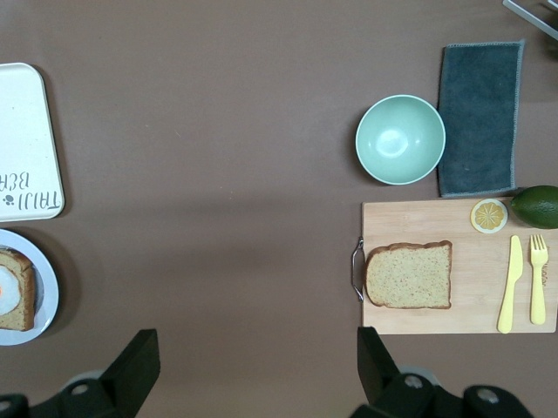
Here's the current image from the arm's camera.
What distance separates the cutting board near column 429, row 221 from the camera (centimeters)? 56.3 centimeters
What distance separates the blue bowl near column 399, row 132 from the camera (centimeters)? 54.3 centimeters
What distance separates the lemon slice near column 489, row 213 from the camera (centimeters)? 55.2 centimeters
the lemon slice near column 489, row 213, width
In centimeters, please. 5.9 centimeters
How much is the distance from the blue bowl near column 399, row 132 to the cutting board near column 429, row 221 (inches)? 6.2 inches
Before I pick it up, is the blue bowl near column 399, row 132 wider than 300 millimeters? no
